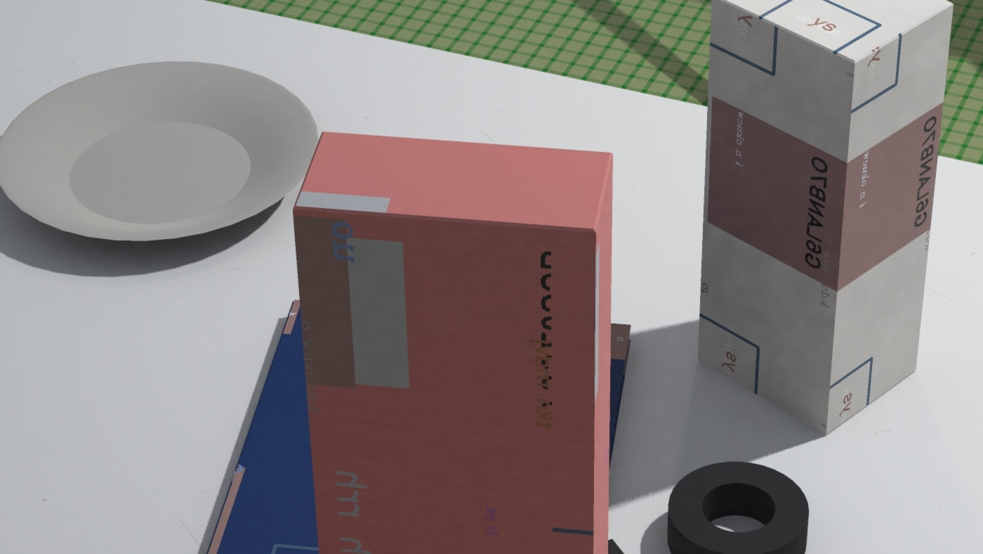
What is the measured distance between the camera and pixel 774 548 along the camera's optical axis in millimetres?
1102

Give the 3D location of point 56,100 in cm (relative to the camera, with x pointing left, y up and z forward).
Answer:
(23.5, 9.5, 139.8)

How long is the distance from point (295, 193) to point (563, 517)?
58.5 cm

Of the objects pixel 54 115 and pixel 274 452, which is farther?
pixel 54 115

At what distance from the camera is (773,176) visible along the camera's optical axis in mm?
1138

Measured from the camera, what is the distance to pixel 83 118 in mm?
1397

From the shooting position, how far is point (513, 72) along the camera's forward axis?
1.447 meters

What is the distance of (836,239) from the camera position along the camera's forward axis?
1.126m

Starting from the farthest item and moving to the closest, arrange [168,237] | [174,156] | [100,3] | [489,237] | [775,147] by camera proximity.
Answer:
1. [100,3]
2. [174,156]
3. [168,237]
4. [775,147]
5. [489,237]

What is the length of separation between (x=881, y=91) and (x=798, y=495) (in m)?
0.180

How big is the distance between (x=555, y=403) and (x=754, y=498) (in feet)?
1.268

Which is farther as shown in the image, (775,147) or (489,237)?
(775,147)

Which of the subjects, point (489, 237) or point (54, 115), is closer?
point (489, 237)

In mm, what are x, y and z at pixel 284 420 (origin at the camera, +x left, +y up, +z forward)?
(96, -66, 1190)

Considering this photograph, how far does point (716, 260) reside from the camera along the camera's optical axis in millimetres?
1192

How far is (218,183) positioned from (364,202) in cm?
62.5

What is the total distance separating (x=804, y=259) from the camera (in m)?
1.147

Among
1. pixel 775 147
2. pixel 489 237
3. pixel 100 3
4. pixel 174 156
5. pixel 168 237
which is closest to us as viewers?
pixel 489 237

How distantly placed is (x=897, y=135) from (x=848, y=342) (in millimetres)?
103

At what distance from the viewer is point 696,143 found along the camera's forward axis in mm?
1386

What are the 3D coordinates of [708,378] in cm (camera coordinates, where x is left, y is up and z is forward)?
(-10.3, -4.8, 122.5)

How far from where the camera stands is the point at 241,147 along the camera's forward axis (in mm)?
1384

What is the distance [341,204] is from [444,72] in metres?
0.713
